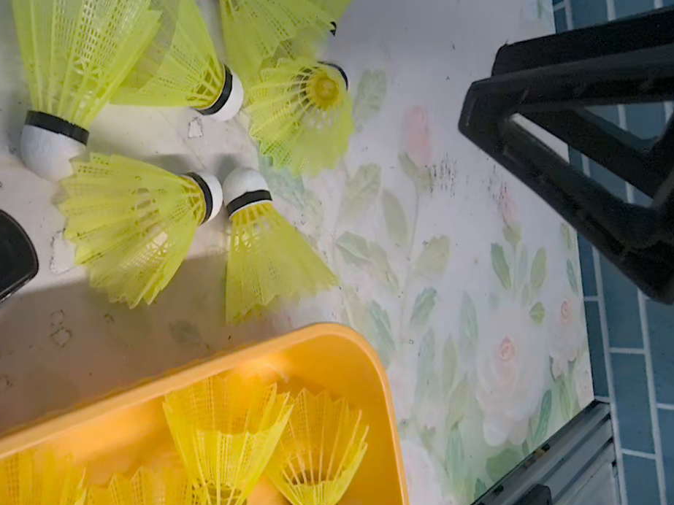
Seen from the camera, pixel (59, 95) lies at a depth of 19.0cm.
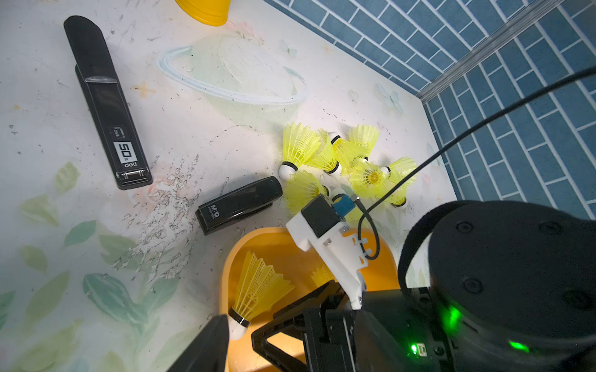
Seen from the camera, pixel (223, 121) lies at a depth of 30.9cm.
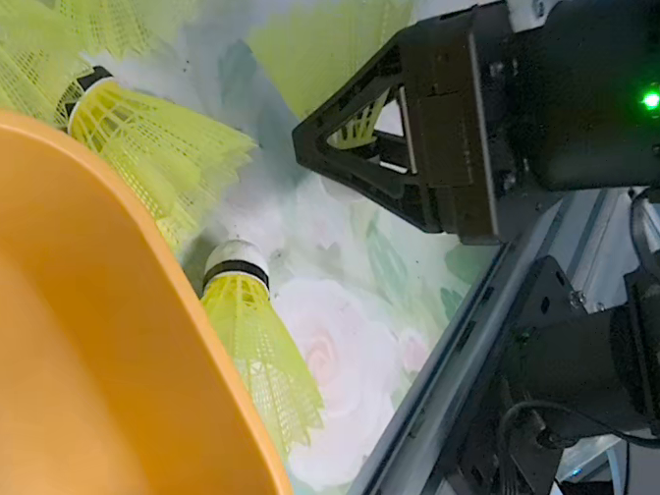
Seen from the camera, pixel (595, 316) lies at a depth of 37.2cm.
